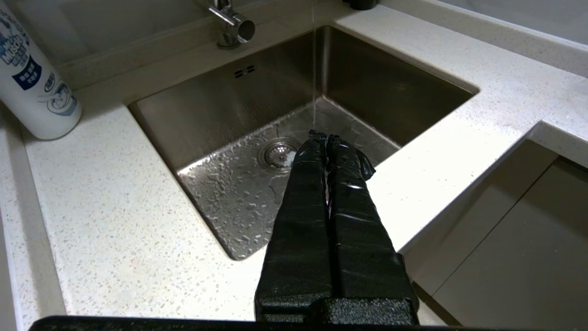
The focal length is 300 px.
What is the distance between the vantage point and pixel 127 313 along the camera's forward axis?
0.956ft

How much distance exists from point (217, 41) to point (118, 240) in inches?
18.52

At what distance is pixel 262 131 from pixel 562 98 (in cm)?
59.6

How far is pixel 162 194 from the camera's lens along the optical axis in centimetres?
38.4

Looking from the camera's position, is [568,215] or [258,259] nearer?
[258,259]

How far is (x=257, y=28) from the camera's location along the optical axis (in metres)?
0.70

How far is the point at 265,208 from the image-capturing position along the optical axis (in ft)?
2.04

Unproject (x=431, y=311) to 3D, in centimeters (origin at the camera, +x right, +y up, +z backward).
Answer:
(48.2, -49.6, -104.4)

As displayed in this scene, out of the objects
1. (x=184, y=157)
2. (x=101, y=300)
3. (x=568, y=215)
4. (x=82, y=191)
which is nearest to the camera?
(x=101, y=300)

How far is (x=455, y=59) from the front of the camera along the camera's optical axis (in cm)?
57.4

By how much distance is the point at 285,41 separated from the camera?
677mm

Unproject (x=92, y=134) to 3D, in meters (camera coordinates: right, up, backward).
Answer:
(-0.318, 0.057, -0.466)

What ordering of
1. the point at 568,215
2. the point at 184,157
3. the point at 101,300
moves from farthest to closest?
the point at 184,157
the point at 568,215
the point at 101,300

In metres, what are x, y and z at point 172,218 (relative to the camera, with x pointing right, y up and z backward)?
(-0.148, -0.058, -0.360)

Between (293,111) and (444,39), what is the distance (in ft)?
1.28

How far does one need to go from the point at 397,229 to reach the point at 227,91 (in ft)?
1.56

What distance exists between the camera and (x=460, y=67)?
55.7 centimetres

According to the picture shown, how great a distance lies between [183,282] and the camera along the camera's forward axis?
1.013ft

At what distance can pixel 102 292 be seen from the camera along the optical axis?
1.000 ft

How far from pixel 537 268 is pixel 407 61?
0.51m

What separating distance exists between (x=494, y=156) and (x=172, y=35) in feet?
2.04

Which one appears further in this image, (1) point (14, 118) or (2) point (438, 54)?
(2) point (438, 54)

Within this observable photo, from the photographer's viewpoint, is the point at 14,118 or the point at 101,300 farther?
the point at 14,118
